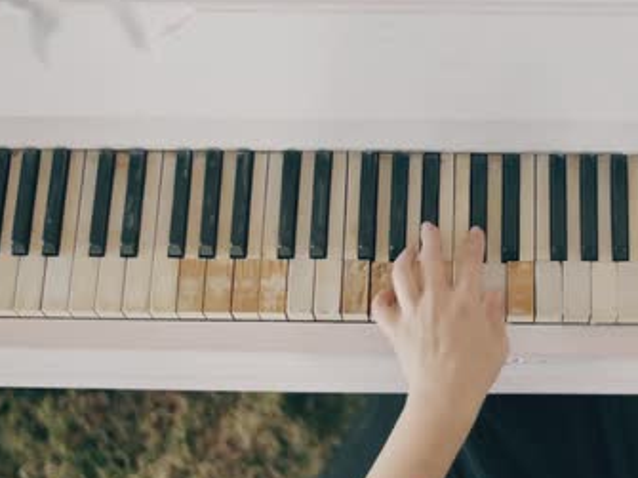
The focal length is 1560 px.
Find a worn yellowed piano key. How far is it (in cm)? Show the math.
Location: (273, 248)
Endpoints: (273, 318), (275, 153)
Size in pixels = sqrt((275 - 273)^2 + (318 - 153)^2) = 165 px
Real size ≈ 14.2 cm
Distance = focal length * real size / size in pixels = 1560 * 14.2 / 165 = 134.3 cm
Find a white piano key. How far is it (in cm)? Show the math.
Location: (221, 248)
Endpoints: (216, 317), (231, 153)
Size in pixels = sqrt((231 - 216)^2 + (317 - 153)^2) = 165 px
Real size ≈ 14.1 cm
Distance = focal length * real size / size in pixels = 1560 * 14.1 / 165 = 133.3 cm
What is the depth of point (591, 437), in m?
1.489
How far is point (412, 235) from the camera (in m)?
1.353
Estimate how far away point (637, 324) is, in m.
1.344
